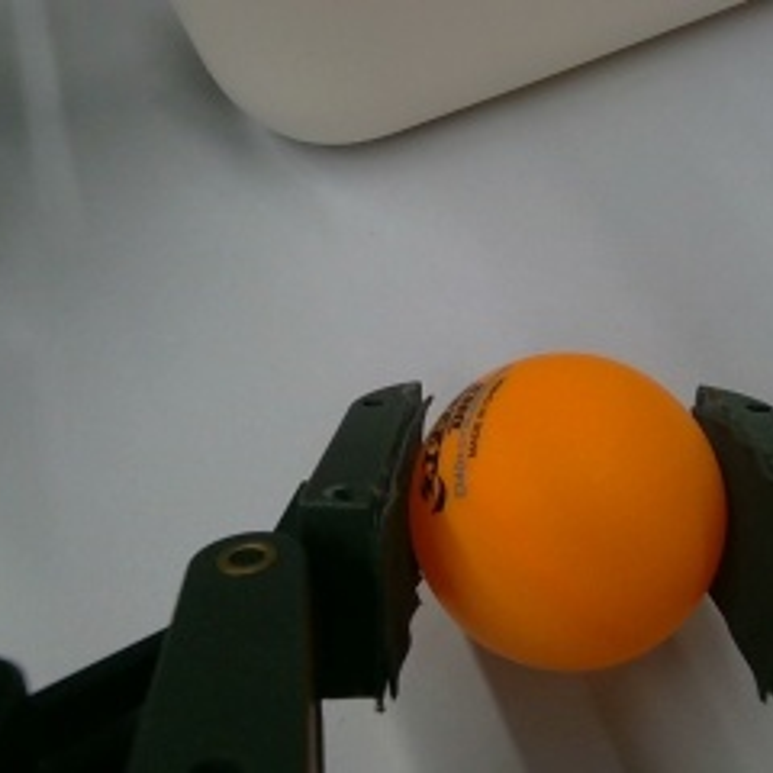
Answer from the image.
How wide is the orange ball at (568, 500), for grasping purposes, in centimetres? Maybe 3.2 cm.
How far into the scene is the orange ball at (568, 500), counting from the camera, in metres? That's 0.064 m.
